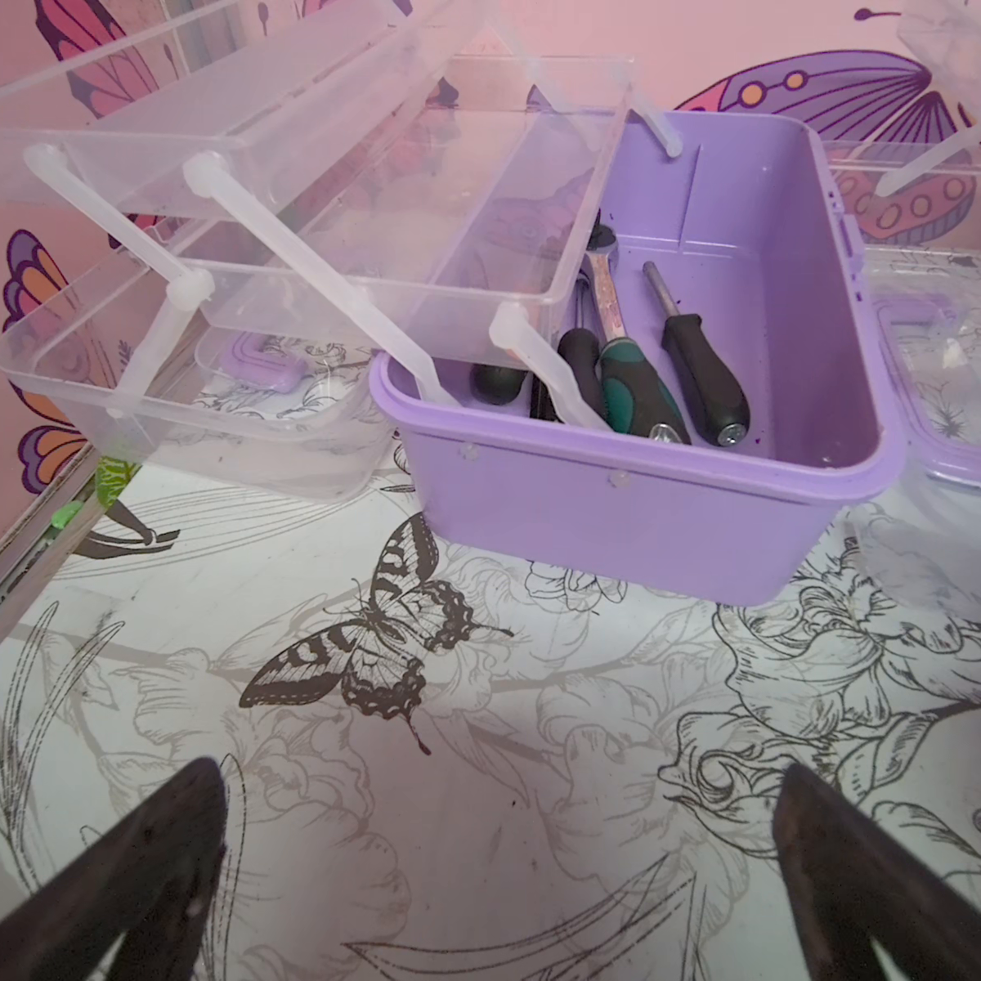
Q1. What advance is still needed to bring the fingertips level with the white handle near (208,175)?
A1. Close to 0.102 meters.

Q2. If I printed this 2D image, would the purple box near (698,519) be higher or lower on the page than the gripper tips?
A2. The purple box near (698,519) is higher in the 2D image.

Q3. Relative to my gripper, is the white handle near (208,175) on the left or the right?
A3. Left.

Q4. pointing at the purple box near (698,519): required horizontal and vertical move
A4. Jog 0.060 meters right and 0.002 meters up.

